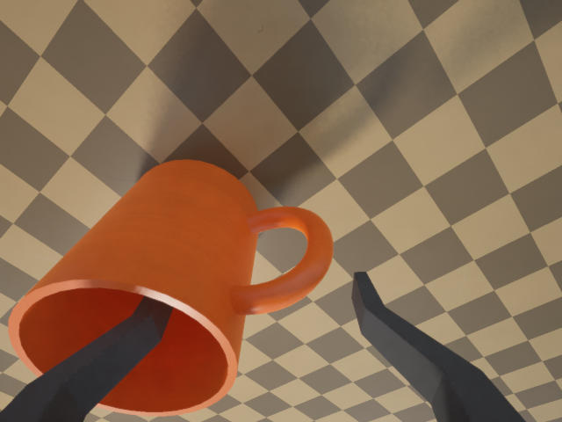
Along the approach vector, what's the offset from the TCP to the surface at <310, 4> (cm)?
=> 6.2
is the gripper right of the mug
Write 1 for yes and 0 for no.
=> 1
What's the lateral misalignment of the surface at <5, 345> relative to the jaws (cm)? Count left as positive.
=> 20.6
